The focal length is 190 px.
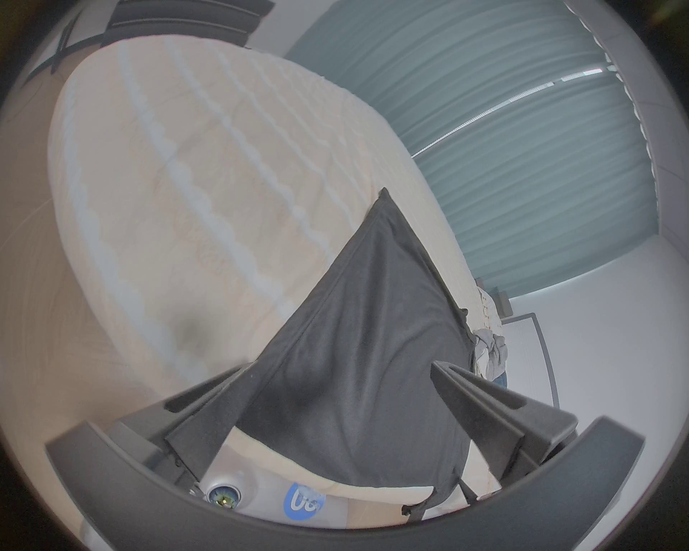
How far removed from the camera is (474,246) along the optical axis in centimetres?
149.9

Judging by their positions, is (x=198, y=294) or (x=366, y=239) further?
(x=366, y=239)

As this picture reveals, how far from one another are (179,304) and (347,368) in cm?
13.5

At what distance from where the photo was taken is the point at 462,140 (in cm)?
108.4

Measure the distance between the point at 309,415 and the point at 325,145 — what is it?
347 mm

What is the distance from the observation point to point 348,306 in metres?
0.178

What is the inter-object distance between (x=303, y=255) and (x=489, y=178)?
1.717m

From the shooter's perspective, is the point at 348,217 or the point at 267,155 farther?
the point at 348,217

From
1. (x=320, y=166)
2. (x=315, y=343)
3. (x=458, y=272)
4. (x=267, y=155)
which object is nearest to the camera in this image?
(x=315, y=343)

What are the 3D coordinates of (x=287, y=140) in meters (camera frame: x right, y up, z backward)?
(-0.072, 0.172, -0.200)

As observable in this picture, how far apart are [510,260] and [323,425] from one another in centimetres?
207.9

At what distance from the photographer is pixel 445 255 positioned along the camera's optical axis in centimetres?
64.2

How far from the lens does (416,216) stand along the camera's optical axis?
496mm

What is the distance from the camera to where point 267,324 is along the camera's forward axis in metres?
0.124

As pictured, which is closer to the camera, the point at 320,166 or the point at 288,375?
the point at 288,375

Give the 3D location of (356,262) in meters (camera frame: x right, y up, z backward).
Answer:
(0.014, 0.015, -0.211)

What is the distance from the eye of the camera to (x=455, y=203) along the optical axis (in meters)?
1.374

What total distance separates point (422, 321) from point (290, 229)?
248mm

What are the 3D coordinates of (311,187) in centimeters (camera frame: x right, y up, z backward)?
(-3.8, 10.3, -20.3)

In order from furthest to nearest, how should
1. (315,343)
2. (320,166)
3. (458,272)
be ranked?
1. (458,272)
2. (320,166)
3. (315,343)

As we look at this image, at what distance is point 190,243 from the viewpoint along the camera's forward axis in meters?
0.099

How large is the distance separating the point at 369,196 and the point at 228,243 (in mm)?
259

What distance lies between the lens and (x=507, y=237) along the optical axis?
1.309 metres
